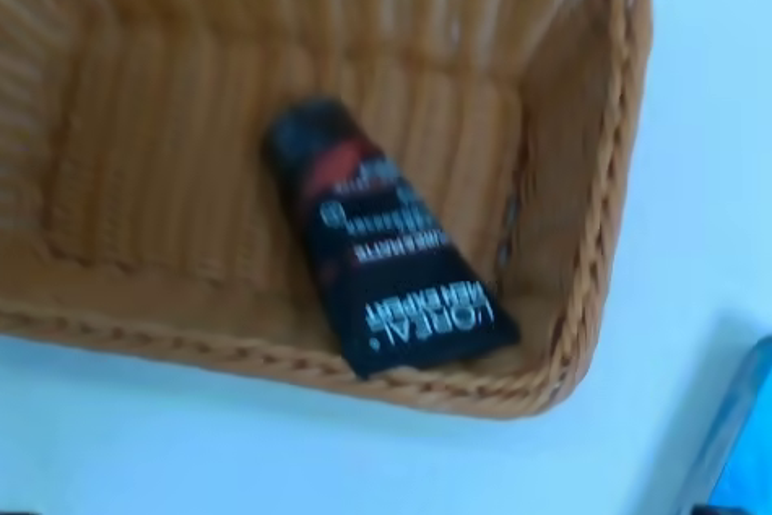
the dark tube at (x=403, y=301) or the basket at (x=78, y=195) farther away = basket
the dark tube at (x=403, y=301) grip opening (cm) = 6
